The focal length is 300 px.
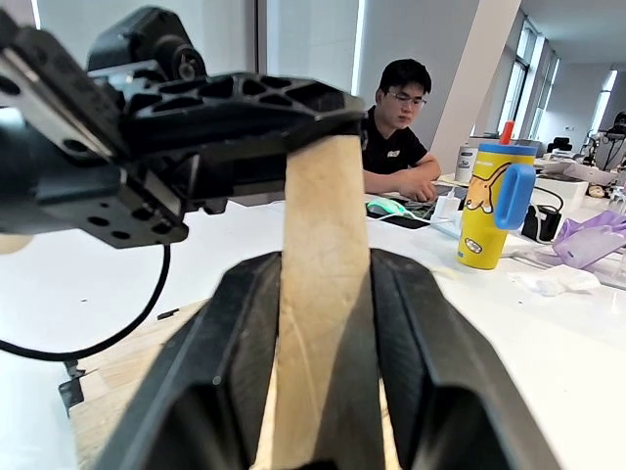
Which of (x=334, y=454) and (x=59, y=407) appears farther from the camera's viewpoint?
(x=59, y=407)

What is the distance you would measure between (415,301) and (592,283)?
551mm

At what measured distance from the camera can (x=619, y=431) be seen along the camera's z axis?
0.227 m

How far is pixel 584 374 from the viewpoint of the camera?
0.287 m

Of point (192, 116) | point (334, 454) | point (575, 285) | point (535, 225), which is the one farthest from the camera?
point (535, 225)

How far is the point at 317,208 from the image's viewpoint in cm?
9.5

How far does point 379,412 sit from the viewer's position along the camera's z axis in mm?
74

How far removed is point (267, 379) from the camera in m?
0.073

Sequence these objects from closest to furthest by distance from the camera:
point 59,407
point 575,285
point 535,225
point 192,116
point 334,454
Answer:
point 334,454
point 192,116
point 59,407
point 575,285
point 535,225

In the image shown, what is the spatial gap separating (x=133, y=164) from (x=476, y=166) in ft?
1.671

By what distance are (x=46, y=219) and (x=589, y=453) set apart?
35.6cm

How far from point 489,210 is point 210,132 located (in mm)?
489

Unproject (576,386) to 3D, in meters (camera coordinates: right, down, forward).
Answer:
(0.239, 0.126, 0.271)

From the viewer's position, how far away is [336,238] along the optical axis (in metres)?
0.091

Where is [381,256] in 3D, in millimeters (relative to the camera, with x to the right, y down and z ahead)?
(19, 2, 86)

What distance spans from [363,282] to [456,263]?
50.5 centimetres

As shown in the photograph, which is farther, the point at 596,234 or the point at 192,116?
the point at 596,234

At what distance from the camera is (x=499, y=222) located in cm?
46.1

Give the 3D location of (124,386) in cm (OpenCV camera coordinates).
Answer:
(-15.0, 10.6, 23.1)

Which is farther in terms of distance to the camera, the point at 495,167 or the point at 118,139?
the point at 495,167

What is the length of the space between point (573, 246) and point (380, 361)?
0.615 metres

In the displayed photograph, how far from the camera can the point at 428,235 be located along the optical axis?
68.0cm

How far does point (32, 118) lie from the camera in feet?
0.288
